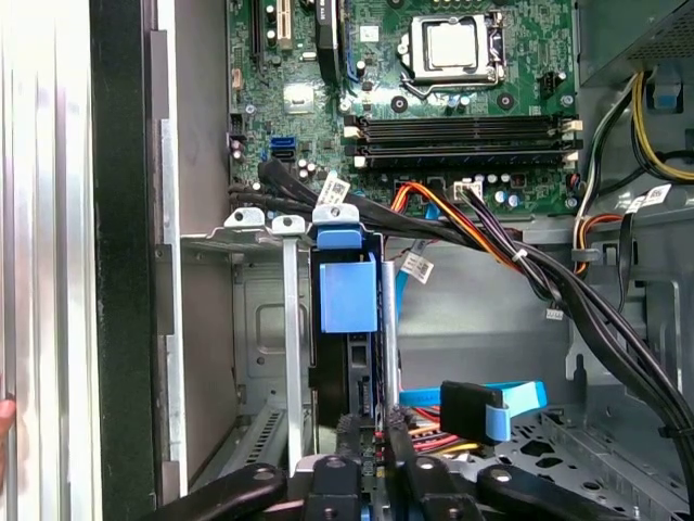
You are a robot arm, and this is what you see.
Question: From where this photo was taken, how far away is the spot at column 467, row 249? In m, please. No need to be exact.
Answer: 0.32 m.

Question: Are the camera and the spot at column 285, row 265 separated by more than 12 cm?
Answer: Yes.

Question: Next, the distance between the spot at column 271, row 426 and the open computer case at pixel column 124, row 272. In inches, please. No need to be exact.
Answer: 6 in.

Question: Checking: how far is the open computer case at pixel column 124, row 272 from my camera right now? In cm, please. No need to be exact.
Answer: 14 cm.

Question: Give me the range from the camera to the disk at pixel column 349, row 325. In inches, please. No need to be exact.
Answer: 6 in.

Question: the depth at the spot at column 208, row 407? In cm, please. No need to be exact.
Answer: 24 cm.

